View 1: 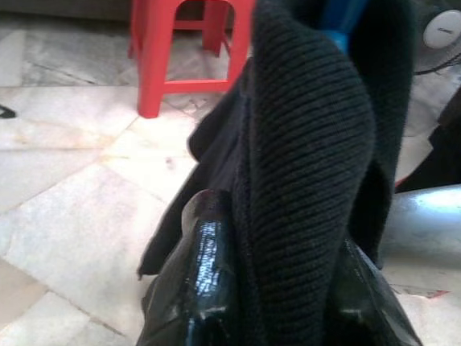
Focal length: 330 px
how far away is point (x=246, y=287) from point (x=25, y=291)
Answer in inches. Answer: 31.0 inches
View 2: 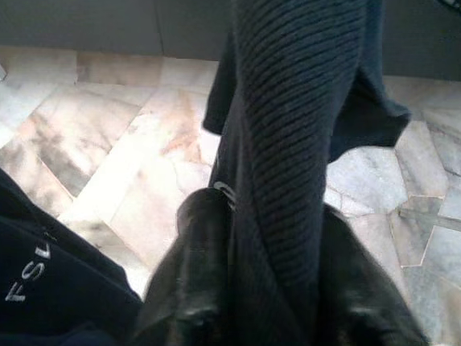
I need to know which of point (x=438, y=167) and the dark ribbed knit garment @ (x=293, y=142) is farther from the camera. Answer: point (x=438, y=167)
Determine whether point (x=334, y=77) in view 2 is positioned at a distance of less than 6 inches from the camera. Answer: yes
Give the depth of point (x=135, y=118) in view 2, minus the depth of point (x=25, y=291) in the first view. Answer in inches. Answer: 12.4 inches
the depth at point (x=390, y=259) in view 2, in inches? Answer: 30.8 inches
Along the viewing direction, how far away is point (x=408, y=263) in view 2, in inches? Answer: 30.7 inches
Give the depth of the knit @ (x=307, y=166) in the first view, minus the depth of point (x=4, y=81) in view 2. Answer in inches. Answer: -39.2 inches
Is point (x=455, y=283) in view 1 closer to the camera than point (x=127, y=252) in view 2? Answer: yes
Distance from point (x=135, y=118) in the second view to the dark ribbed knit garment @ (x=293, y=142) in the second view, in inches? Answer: 39.0 inches
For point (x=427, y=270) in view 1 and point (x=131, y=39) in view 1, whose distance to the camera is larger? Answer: point (x=131, y=39) in view 1
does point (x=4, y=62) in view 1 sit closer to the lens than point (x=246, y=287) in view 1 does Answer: no
